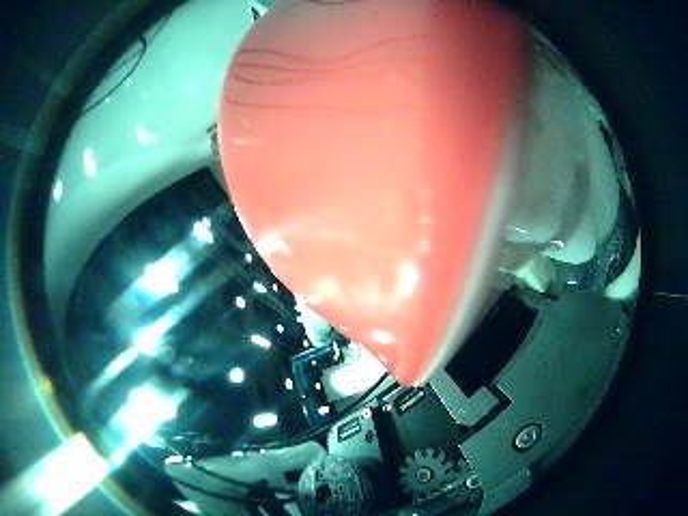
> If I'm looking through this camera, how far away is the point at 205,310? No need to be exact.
2.6 meters
